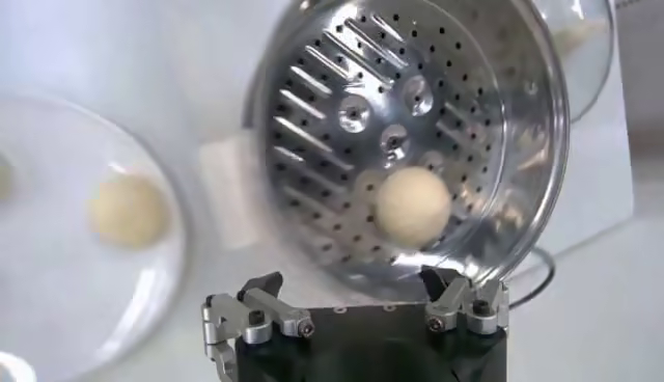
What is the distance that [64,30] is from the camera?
1.197ft

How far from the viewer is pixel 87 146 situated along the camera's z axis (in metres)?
0.381

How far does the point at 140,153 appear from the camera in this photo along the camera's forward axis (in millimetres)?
392

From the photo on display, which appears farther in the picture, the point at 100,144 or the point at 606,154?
the point at 606,154

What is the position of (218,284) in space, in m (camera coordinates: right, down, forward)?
(-0.156, 0.117, 0.457)

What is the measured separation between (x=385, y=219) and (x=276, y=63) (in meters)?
0.172

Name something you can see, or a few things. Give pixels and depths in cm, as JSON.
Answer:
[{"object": "steamer", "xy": [342, 114], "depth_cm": 32.9}, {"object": "baozi", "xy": [412, 205], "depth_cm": 31.8}]

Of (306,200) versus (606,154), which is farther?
(606,154)

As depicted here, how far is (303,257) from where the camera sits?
0.269 metres

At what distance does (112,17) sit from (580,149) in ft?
2.476

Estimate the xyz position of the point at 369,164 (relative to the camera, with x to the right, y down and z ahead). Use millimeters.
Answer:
(35, -33, 345)

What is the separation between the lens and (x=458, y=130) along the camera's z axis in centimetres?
37.3

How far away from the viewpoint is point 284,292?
490 mm

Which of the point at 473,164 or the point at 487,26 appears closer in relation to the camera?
the point at 487,26

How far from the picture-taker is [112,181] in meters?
0.393

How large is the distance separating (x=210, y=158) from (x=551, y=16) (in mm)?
609

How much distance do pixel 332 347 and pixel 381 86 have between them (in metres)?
0.266

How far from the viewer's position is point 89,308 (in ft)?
1.327
